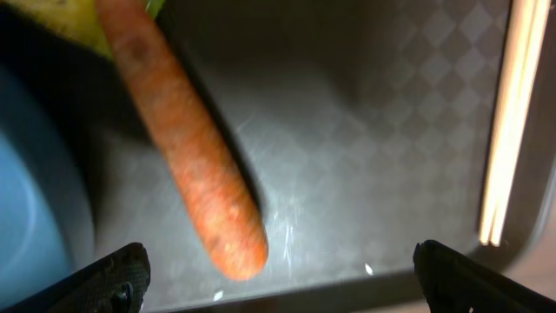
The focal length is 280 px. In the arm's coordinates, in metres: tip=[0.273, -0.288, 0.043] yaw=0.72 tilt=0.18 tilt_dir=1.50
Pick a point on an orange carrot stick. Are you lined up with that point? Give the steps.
Orange carrot stick: pixel (224, 216)
Going straight down, the gripper lands at: (265, 191)
Gap right in the image ≈ -0.019 m
Gap up in the image ≈ 0.003 m
Image right, in the arm's axes = (cos(yaw), sin(yaw)) = (cos(0.72), sin(0.72)) = (0.752, 0.659)
Image up, in the arm's axes = (-sin(yaw), cos(yaw)) = (-0.659, 0.752)
Move = gap right × image right + gap up × image up = -0.019 × (0.752, 0.659) + 0.003 × (-0.659, 0.752) = (-0.016, -0.010) m
New position = tip + move = (0.273, -0.288) + (-0.016, -0.010) = (0.257, -0.298) m
Distance to move = √((-0.016)² + (-0.010)²) = 0.019 m
Lined up (within 0.02 m)? 0.019 < 0.02, so yes
